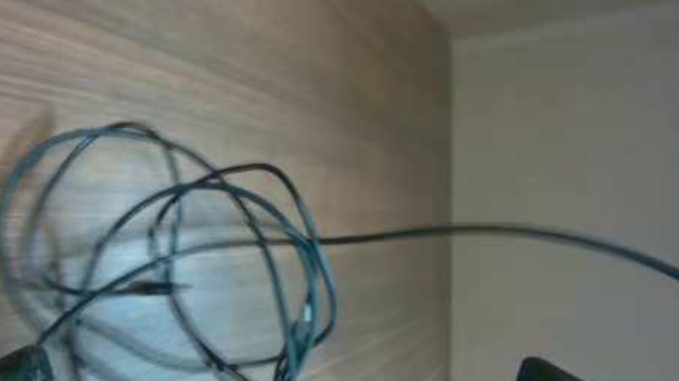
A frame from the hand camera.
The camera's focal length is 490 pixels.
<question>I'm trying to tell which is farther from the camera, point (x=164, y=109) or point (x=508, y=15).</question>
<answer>point (x=508, y=15)</answer>
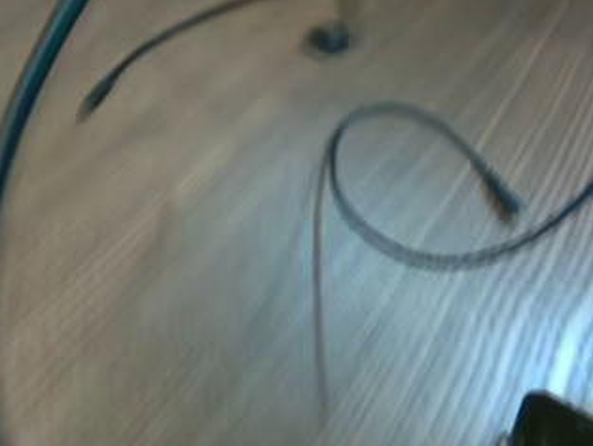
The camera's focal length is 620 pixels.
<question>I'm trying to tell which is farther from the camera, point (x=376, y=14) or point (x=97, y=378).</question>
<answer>point (x=376, y=14)</answer>
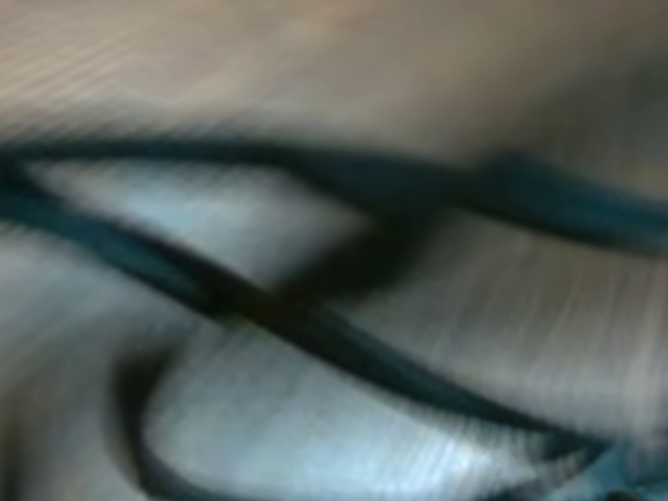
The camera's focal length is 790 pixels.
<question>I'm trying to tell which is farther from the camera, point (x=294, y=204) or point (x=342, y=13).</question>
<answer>point (x=342, y=13)</answer>
